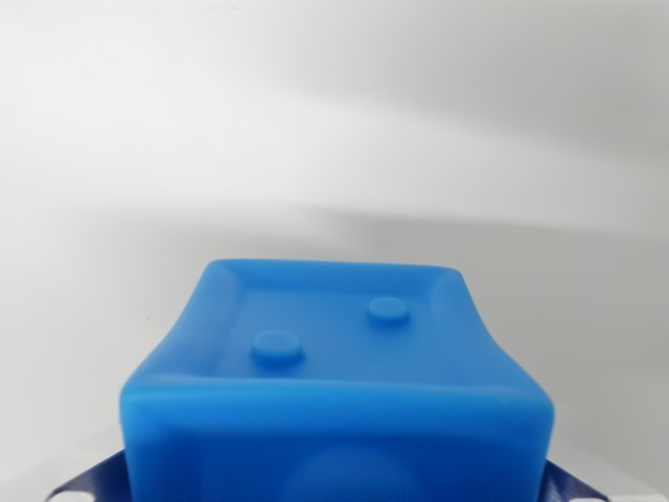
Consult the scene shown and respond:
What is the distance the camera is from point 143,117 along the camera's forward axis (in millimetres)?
151

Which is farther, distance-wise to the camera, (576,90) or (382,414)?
(576,90)

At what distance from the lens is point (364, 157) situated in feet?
0.504

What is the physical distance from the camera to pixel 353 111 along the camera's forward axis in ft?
0.492

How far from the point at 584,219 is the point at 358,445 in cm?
11.8

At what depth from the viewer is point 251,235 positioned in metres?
0.160

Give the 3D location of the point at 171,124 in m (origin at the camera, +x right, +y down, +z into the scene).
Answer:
(-0.049, -0.036, 0.151)

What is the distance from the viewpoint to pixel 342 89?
148 millimetres

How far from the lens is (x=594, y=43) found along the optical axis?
0.474ft

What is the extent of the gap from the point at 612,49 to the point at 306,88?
8.4cm

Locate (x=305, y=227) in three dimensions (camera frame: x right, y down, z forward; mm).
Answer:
(-11, -8, 160)

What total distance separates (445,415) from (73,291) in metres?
0.137

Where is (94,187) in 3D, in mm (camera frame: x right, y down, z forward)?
(-73, -19, 156)

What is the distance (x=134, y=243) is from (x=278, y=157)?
52 mm

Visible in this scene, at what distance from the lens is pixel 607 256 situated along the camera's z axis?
162 mm

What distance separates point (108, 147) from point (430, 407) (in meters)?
0.126

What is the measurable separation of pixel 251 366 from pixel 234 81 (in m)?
0.097

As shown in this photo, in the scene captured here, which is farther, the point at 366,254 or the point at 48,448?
the point at 48,448

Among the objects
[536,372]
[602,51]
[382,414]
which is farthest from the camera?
[536,372]

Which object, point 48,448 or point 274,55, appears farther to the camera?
point 48,448

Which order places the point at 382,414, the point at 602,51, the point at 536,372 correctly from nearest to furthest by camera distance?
the point at 382,414
the point at 602,51
the point at 536,372

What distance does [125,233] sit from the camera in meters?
0.161

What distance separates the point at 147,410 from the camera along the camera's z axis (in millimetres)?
69
